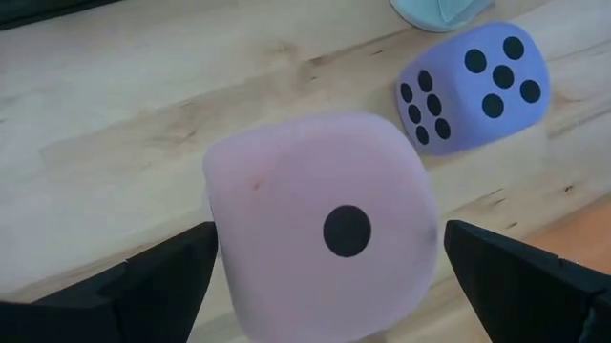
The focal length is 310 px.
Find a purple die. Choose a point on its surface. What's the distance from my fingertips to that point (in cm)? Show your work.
Where the fingertips would meet: at (336, 228), depth ≈ 11.0 cm
Purple die: at (474, 86), depth ≈ 20.7 cm
Ahead = object depth − fingertip depth = 20.7 − 11.0 = 9.7 cm
Right of the fingertips ≈ 10.2 cm
Down from the fingertips ≈ -7.9 cm
Straight-line distance = √(ahead² + right² + down²) = √(9.7² + 10.2² + (-7.9)²) = 16.1 cm
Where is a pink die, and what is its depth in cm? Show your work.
Location: (321, 198)
Edge pixels: (221, 253), (435, 205)
Span in the image = √((435 − 221)² + (253 − 205)²) = 219 px
Actual span ≈ 7.9 cm
Distance from the camera = focal length × actual span ÷ span in the image = 310 × 7.9 ÷ 219 = 11.2 cm
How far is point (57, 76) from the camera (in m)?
0.238
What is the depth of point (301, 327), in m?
0.112
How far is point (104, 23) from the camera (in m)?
0.246
